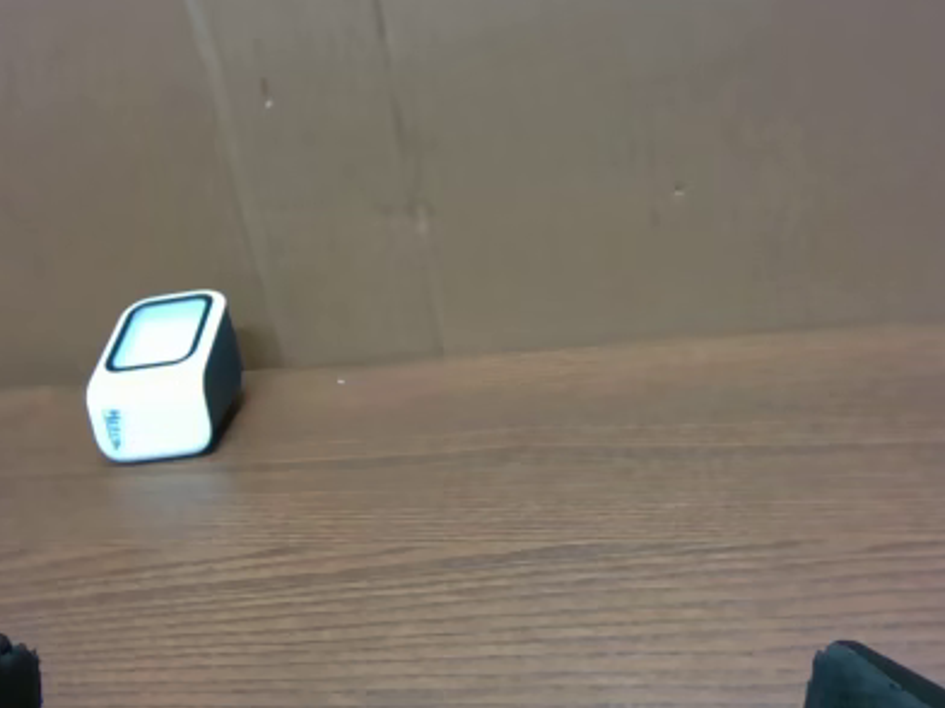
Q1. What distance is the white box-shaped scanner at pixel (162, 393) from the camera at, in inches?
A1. That's 21.6 in.

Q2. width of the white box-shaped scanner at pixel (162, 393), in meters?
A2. Somewhere near 0.117 m.

